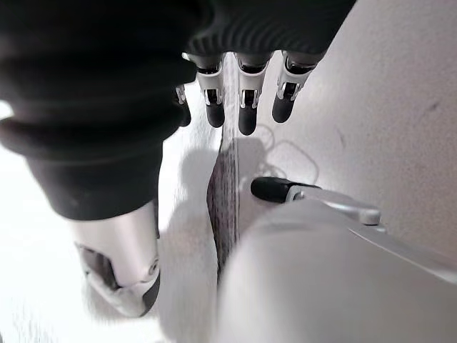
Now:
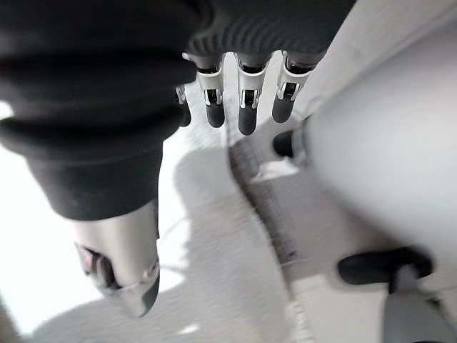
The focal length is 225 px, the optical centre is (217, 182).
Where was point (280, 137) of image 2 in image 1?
[258, 179]
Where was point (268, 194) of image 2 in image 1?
[229, 224]
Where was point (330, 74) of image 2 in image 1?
[315, 145]
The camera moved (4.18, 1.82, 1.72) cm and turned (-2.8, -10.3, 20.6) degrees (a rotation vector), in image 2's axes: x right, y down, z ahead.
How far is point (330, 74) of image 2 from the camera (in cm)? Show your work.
Same point in image 1: (315, 145)
Lens distortion: small
With the camera's turn undone = (315, 145) rotated by (2.8, 10.3, -20.6) degrees = (344, 86)
Parallax in x = 344 - 330 = 14 px
Pixels from centre = 344 - 217 = 127 px
Depth = (focal length · move right - pixels from centre · move ahead) / parallax = (225 · 4.18 - 127 · 1.72) / 14 = (940.5 - 218.44) / 14 = 722.06 / 14 = 51.6 cm
